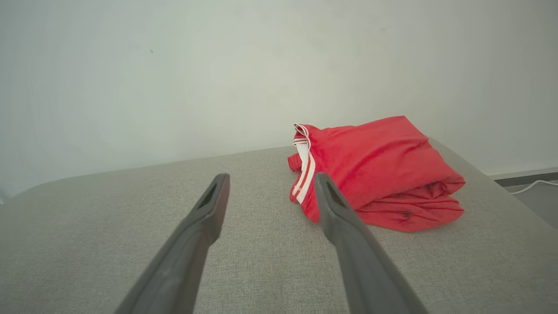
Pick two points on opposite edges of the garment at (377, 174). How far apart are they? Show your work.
True size ≈ 18.1 cm
Endpoints: (297, 179), (455, 171)
Size in the image = sqrt((455 - 297)^2 + (179 - 171)^2) = 158 px
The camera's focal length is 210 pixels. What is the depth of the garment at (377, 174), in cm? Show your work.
Distance = focal length * true size / size in the image = 210 * 18.1 / 158 = 24.1 cm
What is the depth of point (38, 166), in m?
0.704
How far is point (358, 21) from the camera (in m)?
0.481
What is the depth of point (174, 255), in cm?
6.6
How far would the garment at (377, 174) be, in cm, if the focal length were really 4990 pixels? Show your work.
Distance = focal length * true size / size in the image = 4990 * 18.1 / 158 = 571.6 cm
